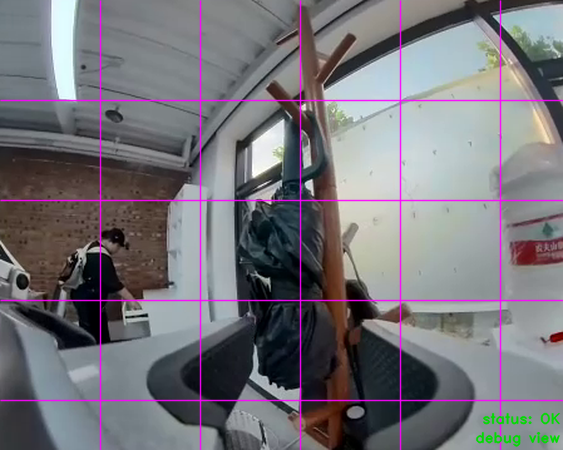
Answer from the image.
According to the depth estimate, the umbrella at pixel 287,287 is 0.181 metres from the camera.
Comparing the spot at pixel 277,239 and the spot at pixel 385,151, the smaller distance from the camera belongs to the spot at pixel 277,239.
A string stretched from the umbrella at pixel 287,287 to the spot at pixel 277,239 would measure 0.049 metres.
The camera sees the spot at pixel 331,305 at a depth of 0.207 metres.
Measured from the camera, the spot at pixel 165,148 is 2.765 metres away.
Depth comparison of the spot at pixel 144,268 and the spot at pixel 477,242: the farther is the spot at pixel 144,268.
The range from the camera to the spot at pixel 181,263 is 1.764 metres.
